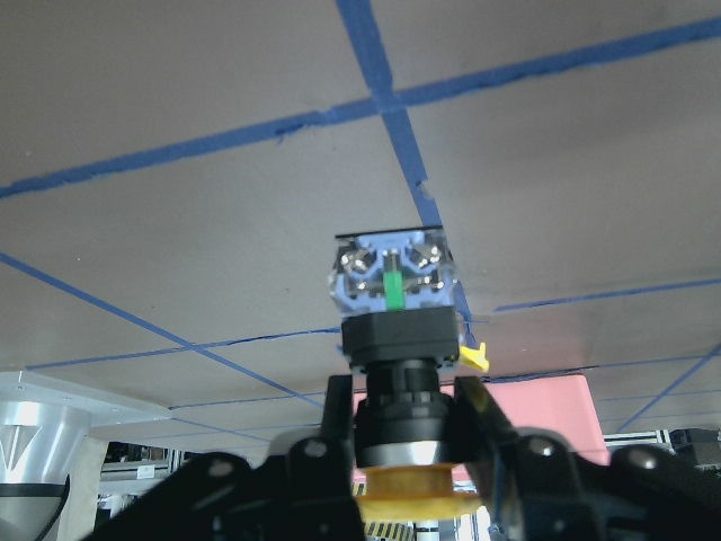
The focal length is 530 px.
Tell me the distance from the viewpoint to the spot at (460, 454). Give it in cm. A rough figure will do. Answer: 14
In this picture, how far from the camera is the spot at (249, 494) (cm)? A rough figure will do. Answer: 10
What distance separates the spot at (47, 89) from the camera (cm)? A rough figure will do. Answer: 19
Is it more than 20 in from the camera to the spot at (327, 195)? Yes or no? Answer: no
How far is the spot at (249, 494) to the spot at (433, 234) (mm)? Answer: 91
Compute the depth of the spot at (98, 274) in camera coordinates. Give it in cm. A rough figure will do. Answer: 32
